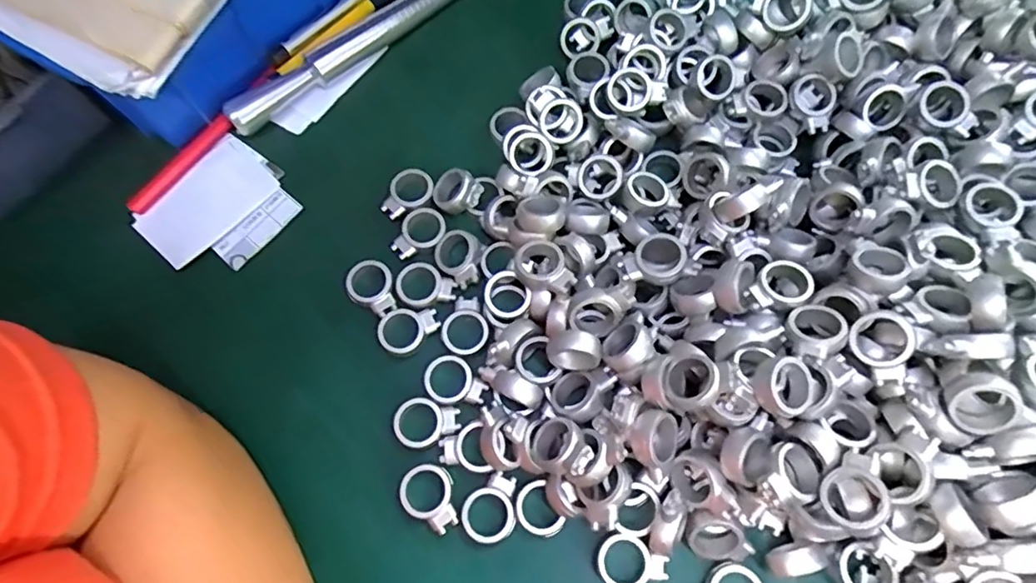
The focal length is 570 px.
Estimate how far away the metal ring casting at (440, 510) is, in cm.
28.7
